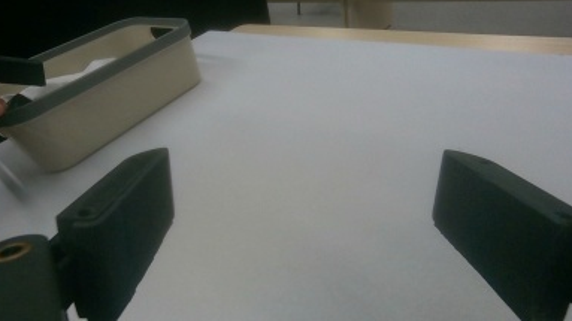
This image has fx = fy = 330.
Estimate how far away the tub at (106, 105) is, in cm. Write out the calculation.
Real size: about 24.7 cm
Edge pixels: (12, 139), (187, 24)
Apparent size = sqrt((187 - 12)^2 + (139 - 24)^2) = 209 px
Depth = focal length * real size / apparent size = 330 * 24.7 / 209 = 39.0 cm
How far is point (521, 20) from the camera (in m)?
1.950
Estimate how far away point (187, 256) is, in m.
0.249
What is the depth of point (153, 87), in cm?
43.4
